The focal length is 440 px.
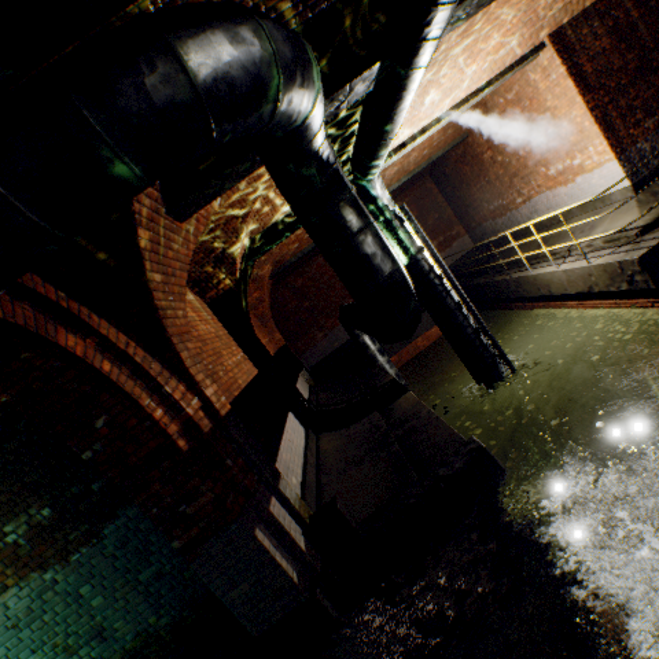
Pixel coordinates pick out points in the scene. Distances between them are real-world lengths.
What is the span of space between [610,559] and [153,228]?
32.6 feet

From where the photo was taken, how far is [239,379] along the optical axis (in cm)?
747

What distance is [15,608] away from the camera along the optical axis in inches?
192

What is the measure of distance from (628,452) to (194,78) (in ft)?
39.9

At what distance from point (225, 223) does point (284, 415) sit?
3.69 m

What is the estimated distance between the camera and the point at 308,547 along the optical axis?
4.71 meters

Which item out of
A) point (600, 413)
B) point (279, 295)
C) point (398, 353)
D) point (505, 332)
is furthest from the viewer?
point (279, 295)

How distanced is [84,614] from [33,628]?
0.53 meters

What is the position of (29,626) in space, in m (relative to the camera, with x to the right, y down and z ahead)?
(-3.21, 3.23, 4.90)

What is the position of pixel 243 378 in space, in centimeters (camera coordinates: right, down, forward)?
(-145, 87, 777)

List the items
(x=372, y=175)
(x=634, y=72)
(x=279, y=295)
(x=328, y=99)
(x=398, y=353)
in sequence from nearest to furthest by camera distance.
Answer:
(x=328, y=99) < (x=372, y=175) < (x=634, y=72) < (x=398, y=353) < (x=279, y=295)

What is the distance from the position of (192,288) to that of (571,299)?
8.84 meters

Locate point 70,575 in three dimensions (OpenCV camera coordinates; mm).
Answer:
(-2768, 2679, 4888)

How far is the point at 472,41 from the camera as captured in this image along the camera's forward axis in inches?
307

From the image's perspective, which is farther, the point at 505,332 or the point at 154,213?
the point at 505,332

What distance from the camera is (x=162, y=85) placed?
7.13ft

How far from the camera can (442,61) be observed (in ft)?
25.3

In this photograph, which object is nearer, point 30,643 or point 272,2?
point 272,2

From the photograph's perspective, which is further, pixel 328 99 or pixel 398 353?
pixel 398 353

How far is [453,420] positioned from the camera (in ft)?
57.6

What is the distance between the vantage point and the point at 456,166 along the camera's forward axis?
1676 centimetres

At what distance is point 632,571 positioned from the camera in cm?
763

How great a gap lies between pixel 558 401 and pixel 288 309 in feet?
37.6
